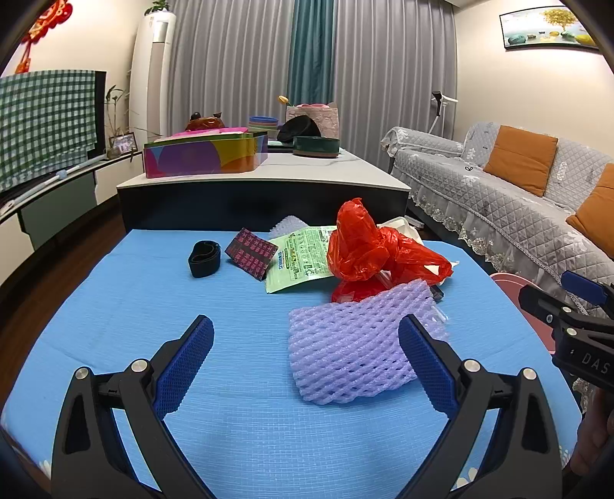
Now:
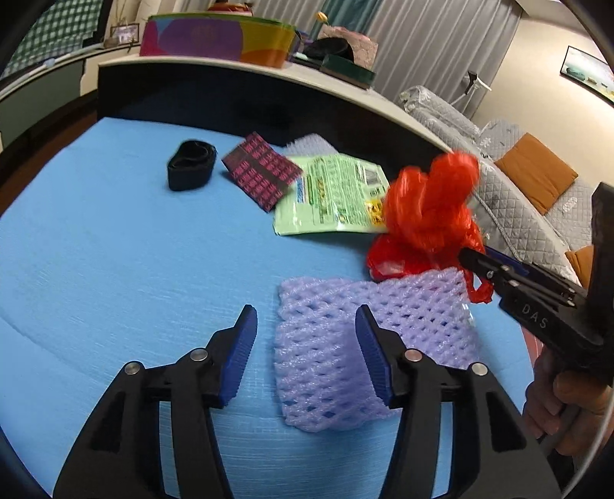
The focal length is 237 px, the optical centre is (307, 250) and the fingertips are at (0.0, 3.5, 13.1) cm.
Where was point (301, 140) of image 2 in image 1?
[280, 223]
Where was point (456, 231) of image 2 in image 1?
[379, 256]
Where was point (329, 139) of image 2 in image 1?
[302, 215]
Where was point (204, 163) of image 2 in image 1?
[213, 255]
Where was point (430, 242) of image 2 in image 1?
[362, 272]
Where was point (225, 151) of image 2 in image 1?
[226, 244]
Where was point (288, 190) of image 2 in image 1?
[271, 263]
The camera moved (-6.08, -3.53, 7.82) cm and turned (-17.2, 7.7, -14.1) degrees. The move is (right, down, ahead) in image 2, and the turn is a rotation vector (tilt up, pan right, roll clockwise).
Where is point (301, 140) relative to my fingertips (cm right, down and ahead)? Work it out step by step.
In image 1: (280, 223)
Lens distortion: small
With the camera's turn undone = (280, 223) rotated by (17.2, -7.7, 14.1) degrees = (261, 134)
Parallax in x = 261 − 301 = -40 px
Pixels from centre = 261 − 307 = -46 px
Depth = (focal length × move right − pixels from centre × move ahead) / parallax = (237 × (-6.08) − (-46) × 7.82) / (-40) = (-1440.96 − (-359.72)) / (-40) = -1081.24 / (-40) = 27.0 cm
Right of the camera ≈ -0.8 cm
Down from the camera ≈ -13.6 cm
From the fingertips = (right, down, depth) − fingertips = (-0.8, -13.6, 27.0) − (0.0, 3.5, 13.1) = (-0.8, -17.1, 13.9) cm
If I closed now, would that point be between the fingertips? no
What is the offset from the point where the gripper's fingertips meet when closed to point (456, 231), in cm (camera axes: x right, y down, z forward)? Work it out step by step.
In image 1: (379, 256)
Lens distortion: too large to triangulate
Estimated depth ≈ 14.9 cm
Right of the camera ≈ 11.0 cm
Down from the camera ≈ -1.4 cm
From the fingertips = (right, down, depth) − fingertips = (11.0, -1.4, 14.9) − (0.0, 3.5, 13.1) = (11.0, -4.9, 1.8) cm
If I closed now, would that point be between the fingertips? no
